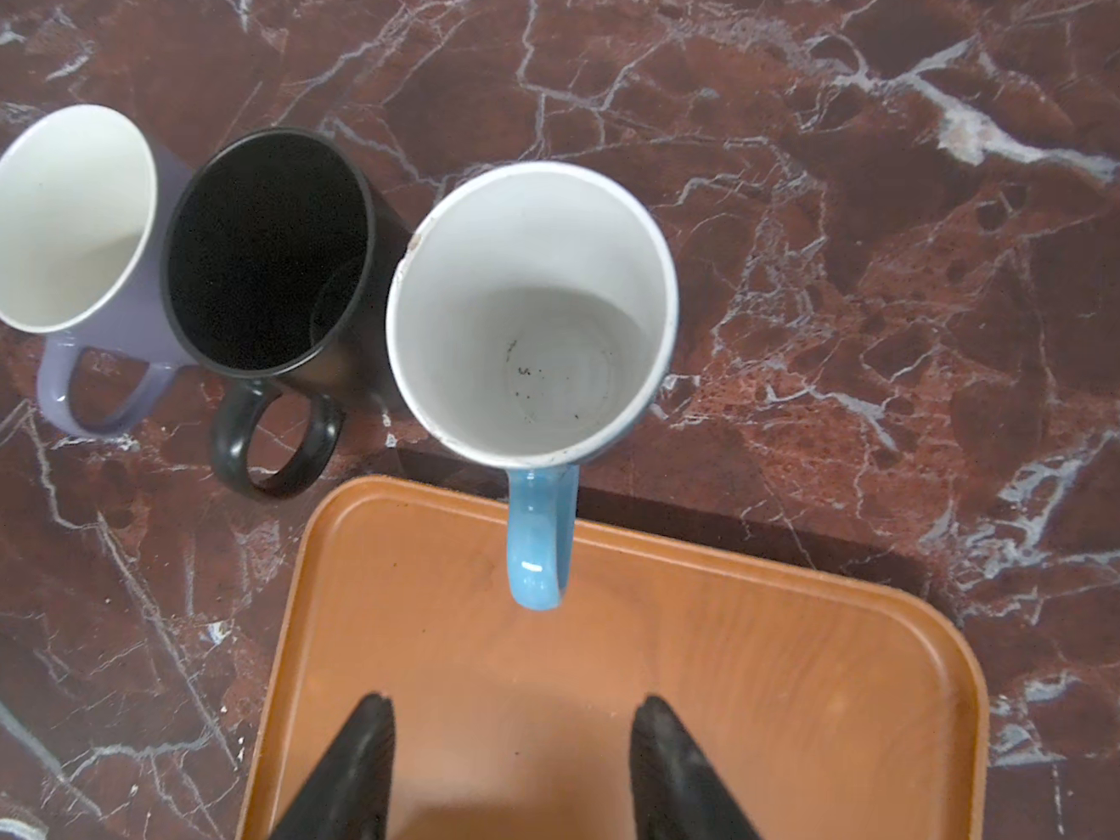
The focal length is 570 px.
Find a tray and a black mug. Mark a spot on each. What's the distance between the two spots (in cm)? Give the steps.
Tray: at (822, 681), depth ≈ 21.8 cm
Black mug: at (284, 246), depth ≈ 23.8 cm
Gap across the image ≈ 26.6 cm
Depth gap = 23.8 − 21.8 = 2.0 cm
Total distance = √(gap across the image² + depth gap²) = √(26.6² + 2.0²) = 26.7 cm
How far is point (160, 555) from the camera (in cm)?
29.0
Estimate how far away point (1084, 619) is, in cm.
20.7
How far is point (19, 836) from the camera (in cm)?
28.2
